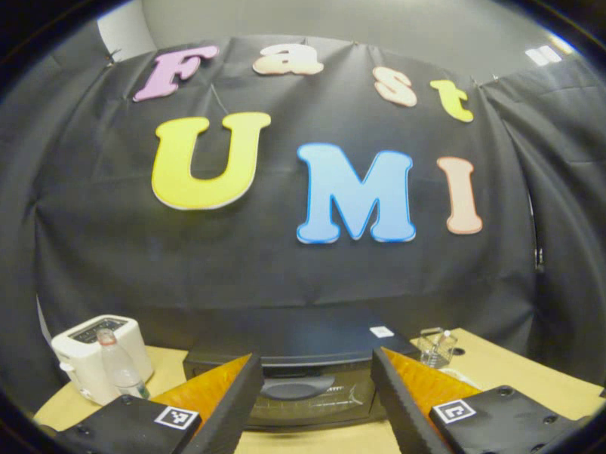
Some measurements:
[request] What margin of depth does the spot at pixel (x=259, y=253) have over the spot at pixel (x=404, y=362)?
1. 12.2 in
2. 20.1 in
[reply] 2
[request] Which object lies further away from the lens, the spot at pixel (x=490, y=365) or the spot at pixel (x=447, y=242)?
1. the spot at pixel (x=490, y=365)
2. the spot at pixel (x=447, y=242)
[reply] 2
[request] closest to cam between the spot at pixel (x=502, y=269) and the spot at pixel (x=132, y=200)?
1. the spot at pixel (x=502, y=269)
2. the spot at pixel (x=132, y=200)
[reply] 2
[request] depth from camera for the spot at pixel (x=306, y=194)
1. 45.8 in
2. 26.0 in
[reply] 2
